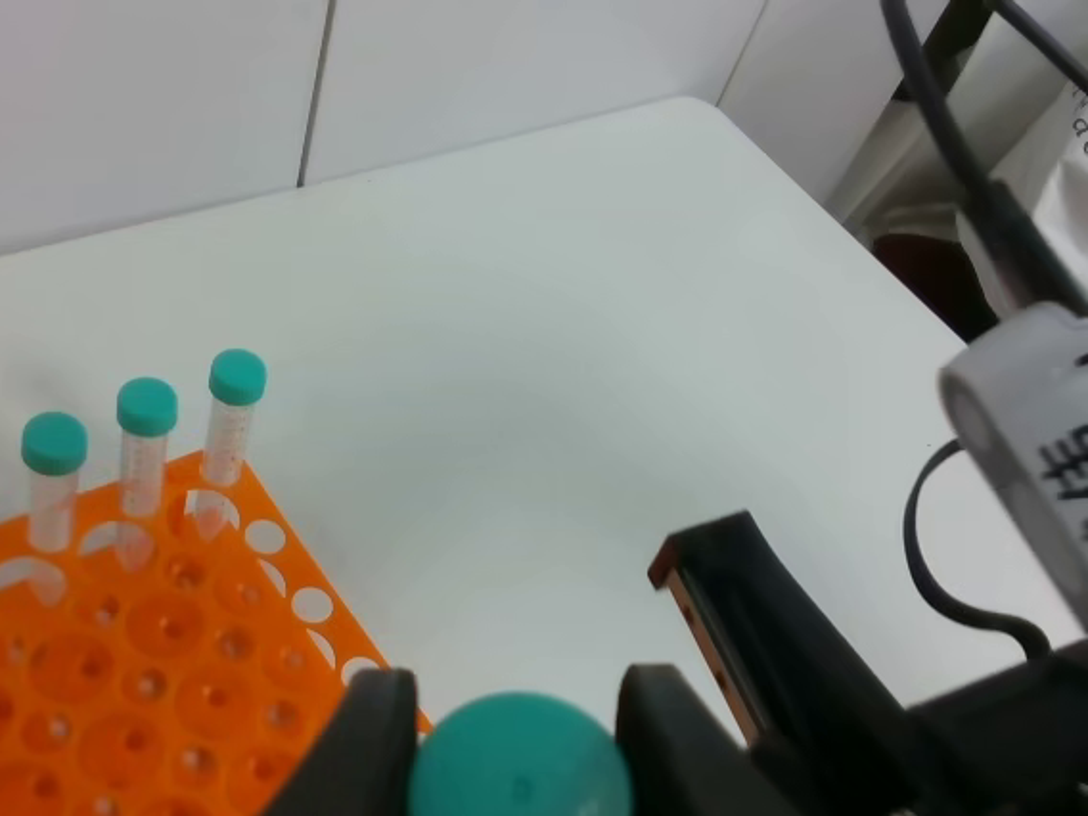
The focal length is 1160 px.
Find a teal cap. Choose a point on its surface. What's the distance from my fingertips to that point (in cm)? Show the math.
Where the fingertips would meet: pixel (516, 747), depth ~ 12.4 cm
Teal cap: pixel (520, 793), depth ~ 10.4 cm
Ahead = object depth - fingertip depth = 10.4 - 12.4 = -2.0 cm
Right of the fingertips ~ 0.0 cm
Down from the fingertips ~ -0.1 cm
Distance = sqrt(ahead**2 + right**2 + down**2) = sqrt((-2.0)**2 + 0.0**2 + (-0.1)**2) = 2.0 cm
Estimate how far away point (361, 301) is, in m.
0.597
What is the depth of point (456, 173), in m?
0.690
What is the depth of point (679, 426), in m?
0.608
